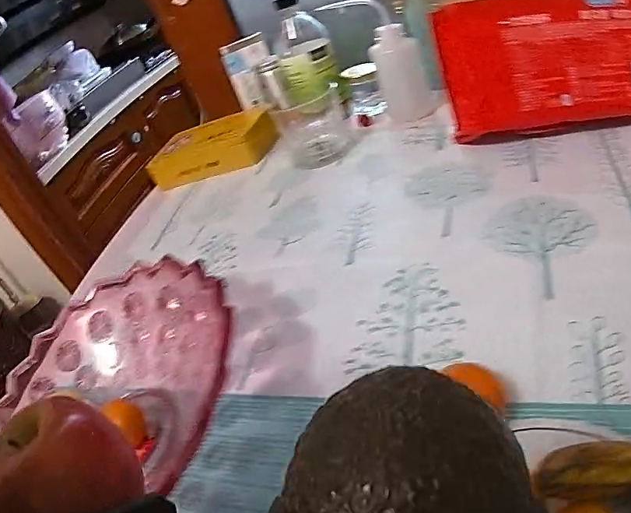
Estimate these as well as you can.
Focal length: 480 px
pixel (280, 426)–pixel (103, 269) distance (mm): 406
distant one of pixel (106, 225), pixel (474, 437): pixel (106, 225)
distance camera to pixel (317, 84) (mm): 614
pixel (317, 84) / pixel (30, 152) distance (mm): 1115
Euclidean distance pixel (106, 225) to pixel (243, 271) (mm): 1202
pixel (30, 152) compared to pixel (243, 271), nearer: pixel (243, 271)
